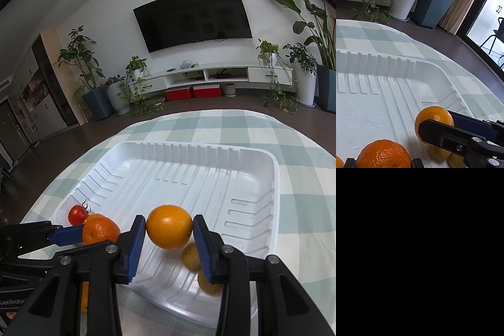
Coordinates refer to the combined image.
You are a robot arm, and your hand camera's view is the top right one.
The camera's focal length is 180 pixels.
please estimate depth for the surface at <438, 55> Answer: 43.1cm.
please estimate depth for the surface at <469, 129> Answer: 15.8cm.
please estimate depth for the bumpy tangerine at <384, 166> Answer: 8.6cm.
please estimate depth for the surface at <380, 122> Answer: 19.7cm.
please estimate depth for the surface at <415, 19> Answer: 230.1cm.
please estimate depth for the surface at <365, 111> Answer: 19.9cm.
